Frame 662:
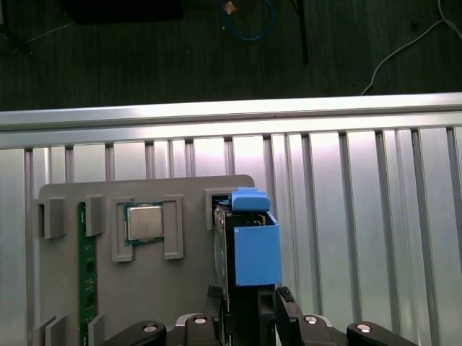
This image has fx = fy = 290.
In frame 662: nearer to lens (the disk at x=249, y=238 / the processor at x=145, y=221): disk
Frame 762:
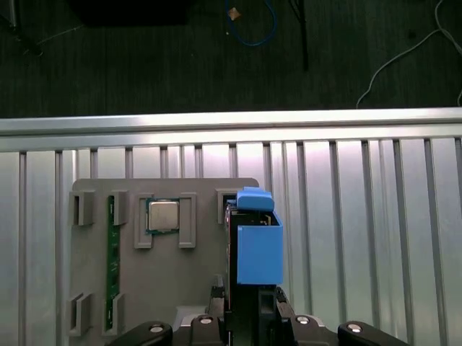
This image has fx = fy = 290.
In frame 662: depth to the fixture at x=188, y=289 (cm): 26.8
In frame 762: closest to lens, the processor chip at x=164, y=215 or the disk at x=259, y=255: disk
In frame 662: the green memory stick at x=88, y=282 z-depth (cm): 24.8
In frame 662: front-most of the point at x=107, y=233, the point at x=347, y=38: point at x=107, y=233
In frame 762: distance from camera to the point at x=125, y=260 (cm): 30.9
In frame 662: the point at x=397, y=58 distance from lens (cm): 117.8
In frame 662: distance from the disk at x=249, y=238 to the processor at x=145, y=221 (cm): 15.3
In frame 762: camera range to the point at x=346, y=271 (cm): 32.8
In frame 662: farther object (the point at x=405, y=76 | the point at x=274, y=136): point at x=405, y=76
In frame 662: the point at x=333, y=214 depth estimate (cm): 28.8
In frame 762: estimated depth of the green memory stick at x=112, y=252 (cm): 29.3
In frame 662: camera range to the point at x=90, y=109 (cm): 28.0
